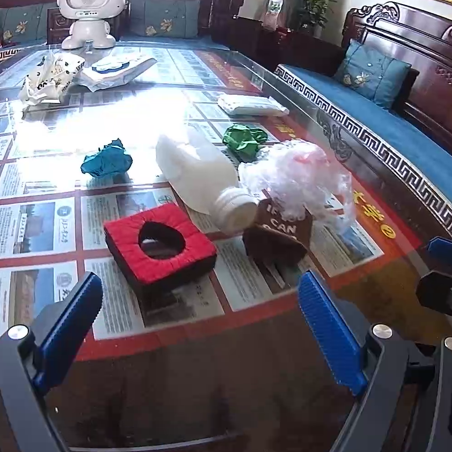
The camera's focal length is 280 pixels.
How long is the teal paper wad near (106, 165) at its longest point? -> 4.7 cm
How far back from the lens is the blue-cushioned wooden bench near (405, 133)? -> 100.9 cm
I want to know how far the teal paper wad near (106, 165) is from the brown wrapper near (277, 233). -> 18.4 cm
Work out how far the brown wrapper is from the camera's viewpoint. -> 23.3 cm
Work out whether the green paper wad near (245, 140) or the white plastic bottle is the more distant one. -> The green paper wad
